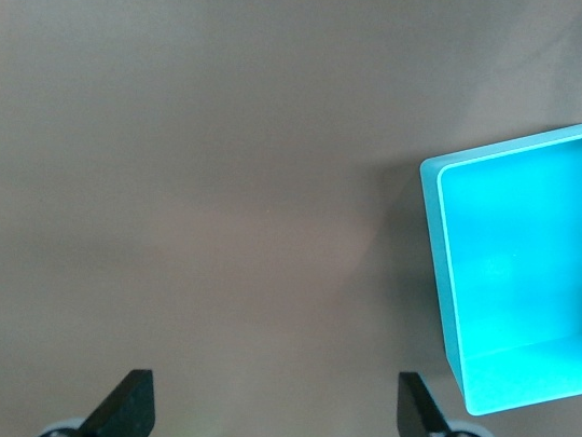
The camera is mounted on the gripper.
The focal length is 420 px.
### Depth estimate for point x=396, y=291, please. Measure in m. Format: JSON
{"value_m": 0.567}

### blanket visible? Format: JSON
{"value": false}

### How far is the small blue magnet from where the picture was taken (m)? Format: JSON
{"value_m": null}

